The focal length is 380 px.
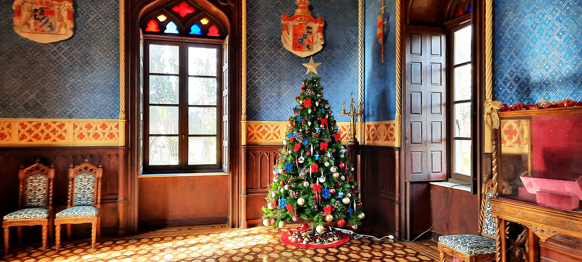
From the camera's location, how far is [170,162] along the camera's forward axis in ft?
19.8

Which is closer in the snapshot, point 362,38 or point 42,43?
point 42,43

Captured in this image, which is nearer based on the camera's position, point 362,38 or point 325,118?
point 325,118

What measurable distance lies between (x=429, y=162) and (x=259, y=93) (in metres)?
2.70

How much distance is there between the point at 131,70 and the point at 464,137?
471 cm

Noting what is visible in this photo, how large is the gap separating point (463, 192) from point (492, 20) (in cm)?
200

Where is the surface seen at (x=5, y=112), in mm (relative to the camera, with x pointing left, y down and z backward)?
(3801, -247, -5023)

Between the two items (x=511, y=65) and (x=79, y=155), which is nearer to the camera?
(x=511, y=65)

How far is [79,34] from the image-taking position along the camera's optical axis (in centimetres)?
527

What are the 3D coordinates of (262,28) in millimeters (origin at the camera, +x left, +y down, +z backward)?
(453, -1610, -5895)

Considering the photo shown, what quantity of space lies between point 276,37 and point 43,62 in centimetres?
329

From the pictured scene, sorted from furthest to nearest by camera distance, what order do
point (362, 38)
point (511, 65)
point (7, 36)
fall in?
point (362, 38), point (7, 36), point (511, 65)

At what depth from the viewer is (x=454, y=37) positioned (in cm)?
519

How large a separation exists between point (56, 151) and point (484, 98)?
541cm

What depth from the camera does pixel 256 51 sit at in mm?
5867

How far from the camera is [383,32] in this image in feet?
18.4

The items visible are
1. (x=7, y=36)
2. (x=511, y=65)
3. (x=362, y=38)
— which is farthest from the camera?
(x=362, y=38)

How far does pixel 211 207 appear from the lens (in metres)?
5.94

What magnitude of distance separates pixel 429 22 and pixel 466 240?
10.5 ft

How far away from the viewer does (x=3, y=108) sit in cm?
502

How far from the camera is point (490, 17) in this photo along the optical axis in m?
3.87

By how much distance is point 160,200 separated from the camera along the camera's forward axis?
5.75m

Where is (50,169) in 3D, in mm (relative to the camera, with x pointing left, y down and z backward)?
(3181, 503, -4977)
